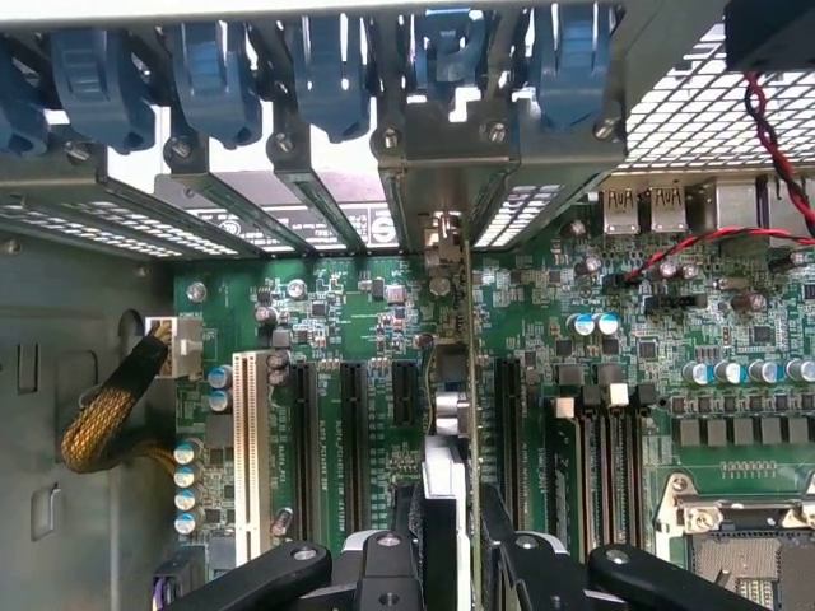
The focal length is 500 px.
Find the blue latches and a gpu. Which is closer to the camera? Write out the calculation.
Blue latches: at (331, 75), depth ~ 8.2 cm
Gpu: at (455, 382), depth ~ 14.6 cm
Compare the depths: 8.2 < 14.6
Answer: blue latches
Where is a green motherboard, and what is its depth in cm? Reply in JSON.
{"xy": [357, 292], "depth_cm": 20.7}
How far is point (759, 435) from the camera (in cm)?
19.3
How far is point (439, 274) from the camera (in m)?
0.205
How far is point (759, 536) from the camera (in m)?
0.195
